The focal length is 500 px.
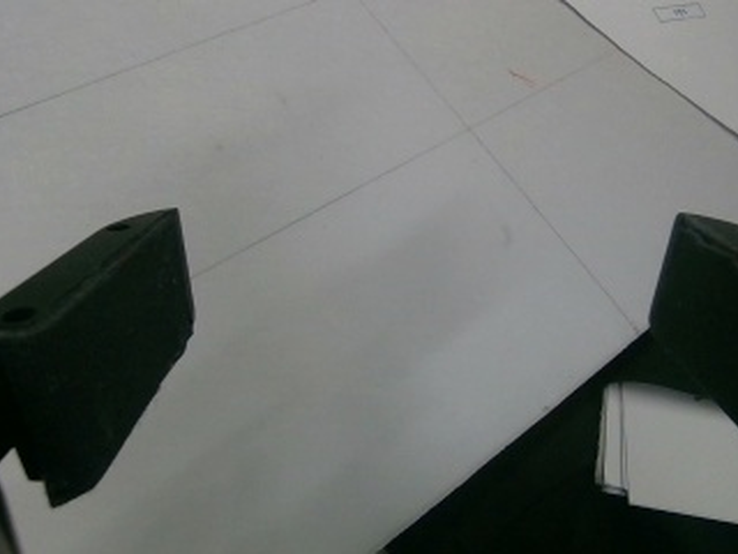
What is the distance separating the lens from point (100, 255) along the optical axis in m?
0.072

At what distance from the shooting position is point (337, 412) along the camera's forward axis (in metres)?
0.161

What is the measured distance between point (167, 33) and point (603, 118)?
0.633 ft

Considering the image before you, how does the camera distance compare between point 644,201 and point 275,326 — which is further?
point 644,201

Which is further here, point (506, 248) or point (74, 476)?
point (506, 248)

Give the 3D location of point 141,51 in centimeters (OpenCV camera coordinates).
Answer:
(-9.2, -9.1, 20.6)

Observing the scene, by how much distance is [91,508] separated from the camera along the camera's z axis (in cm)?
14.3

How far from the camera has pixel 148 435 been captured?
152mm

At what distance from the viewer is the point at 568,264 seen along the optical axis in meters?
0.192

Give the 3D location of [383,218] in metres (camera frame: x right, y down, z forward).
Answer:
(0.006, -0.022, 0.190)

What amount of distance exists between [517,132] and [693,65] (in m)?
0.110

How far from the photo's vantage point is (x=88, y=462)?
0.216ft

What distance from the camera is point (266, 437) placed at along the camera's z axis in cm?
15.5

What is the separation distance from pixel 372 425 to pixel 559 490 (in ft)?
0.210

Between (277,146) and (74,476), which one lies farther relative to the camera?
(277,146)

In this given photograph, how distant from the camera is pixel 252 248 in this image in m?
0.179

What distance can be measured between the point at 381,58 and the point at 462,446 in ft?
0.537

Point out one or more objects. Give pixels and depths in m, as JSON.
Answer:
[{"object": "white paper sheet", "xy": [695, 58], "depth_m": 0.243}]
